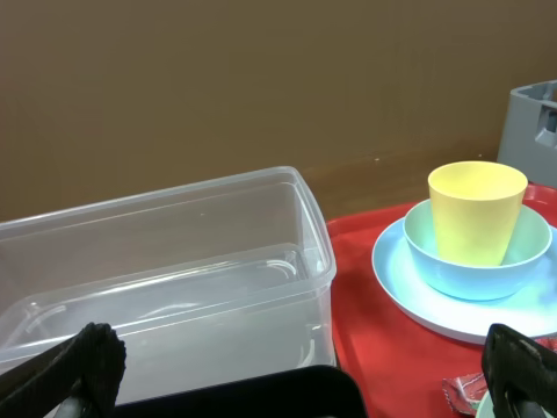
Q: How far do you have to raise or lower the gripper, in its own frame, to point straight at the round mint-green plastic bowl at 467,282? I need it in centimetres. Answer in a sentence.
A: You'd move 11.3 cm down.
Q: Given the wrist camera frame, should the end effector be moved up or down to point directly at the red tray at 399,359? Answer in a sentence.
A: It's down.
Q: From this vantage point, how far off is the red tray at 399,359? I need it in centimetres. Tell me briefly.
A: Depth: 28.2 cm.
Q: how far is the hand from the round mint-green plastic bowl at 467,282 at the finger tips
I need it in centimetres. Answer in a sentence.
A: It measures 24.8 cm.
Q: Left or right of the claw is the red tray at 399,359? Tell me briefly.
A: Going by the photo, right.
